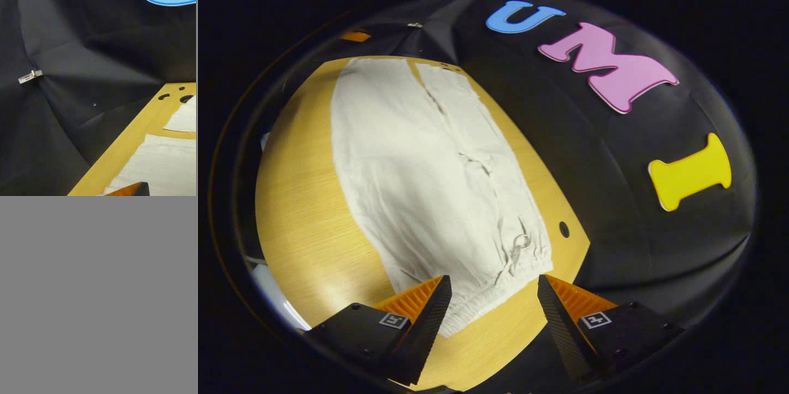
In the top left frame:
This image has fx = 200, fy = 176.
depth from camera for the cuffs @ (187, 117)
Measure in millimetres.
Answer: 496 millimetres
The spot at (120, 43) — depth (millimetres)?
Answer: 665 millimetres
Pick the nearer of the spot at (26, 101) and the spot at (193, 2).
Answer: the spot at (193, 2)
How much distance separates the camera from the spot at (186, 135) (millimetres)?
Answer: 437 millimetres
